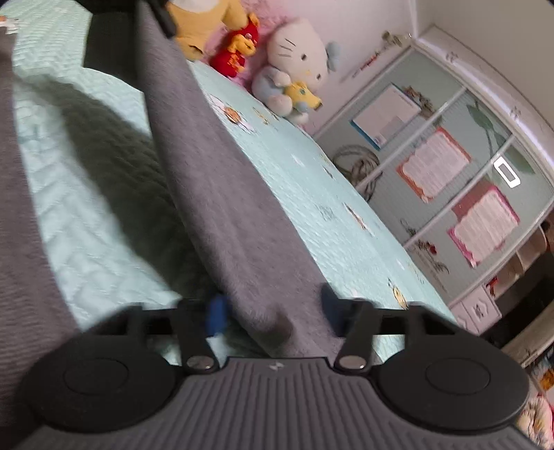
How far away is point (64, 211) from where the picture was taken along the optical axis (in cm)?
13.1

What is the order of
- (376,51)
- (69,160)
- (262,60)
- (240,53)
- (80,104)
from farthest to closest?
(376,51) → (262,60) → (240,53) → (80,104) → (69,160)

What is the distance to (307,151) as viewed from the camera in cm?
107.9

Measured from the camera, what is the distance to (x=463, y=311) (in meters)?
1.700

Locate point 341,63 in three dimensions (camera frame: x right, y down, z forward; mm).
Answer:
(503, -1316, 1735)

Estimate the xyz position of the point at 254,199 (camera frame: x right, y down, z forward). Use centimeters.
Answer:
(-1.7, -1.9, 17.7)

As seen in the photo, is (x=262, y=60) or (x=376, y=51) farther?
(x=376, y=51)

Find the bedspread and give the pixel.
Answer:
(311,180)

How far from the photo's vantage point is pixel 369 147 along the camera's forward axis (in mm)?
2185

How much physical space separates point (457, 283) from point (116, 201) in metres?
2.326

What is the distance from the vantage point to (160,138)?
5.00 inches

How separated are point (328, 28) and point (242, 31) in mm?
779

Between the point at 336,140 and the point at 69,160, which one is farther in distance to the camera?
the point at 336,140

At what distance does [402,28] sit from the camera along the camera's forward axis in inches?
65.00

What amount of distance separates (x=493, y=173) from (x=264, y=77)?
1974mm

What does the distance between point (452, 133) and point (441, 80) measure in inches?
21.93

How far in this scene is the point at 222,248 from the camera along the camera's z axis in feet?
0.443

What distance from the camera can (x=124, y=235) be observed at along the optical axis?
0.163 m
